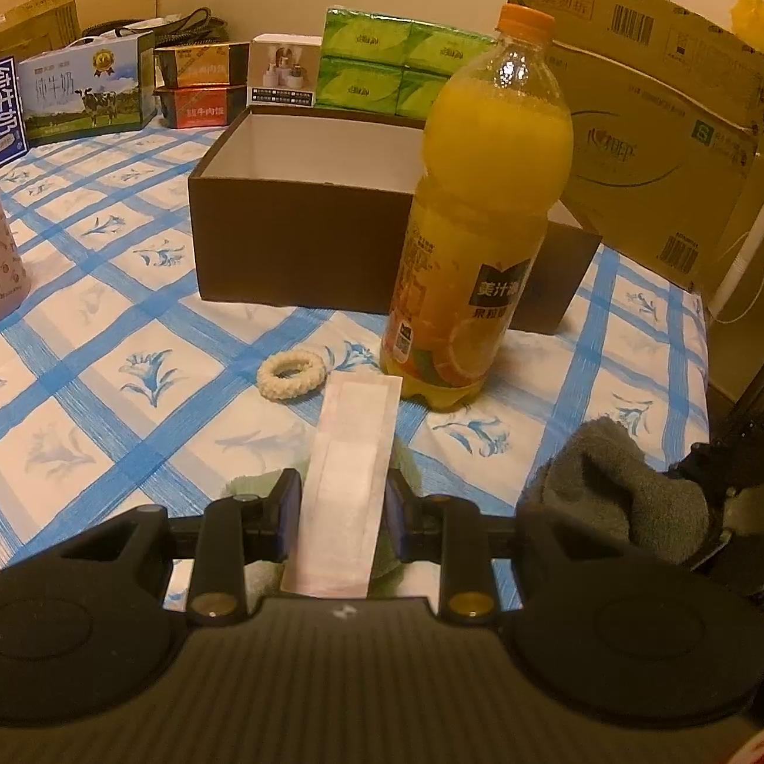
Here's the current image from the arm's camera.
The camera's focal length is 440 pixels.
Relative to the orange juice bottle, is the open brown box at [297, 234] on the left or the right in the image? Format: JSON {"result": "left"}
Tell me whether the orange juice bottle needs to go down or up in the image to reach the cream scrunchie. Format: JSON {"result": "down"}
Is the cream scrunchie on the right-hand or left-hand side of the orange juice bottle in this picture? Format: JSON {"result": "left"}
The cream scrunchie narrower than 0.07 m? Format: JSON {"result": true}
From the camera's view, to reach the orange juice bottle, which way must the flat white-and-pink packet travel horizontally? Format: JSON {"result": "right"}
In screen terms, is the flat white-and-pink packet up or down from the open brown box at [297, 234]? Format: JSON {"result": "down"}
